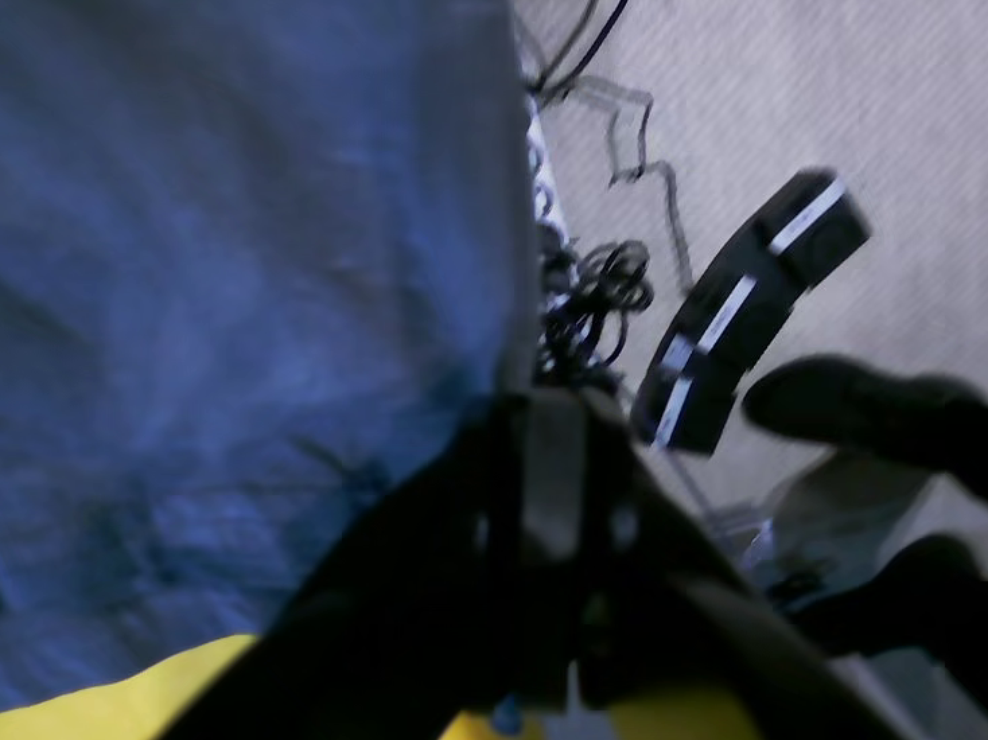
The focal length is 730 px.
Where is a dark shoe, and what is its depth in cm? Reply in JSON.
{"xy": [821, 400], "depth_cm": 96.6}
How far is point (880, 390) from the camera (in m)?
0.946
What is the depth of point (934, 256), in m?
0.930
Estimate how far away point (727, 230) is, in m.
0.881
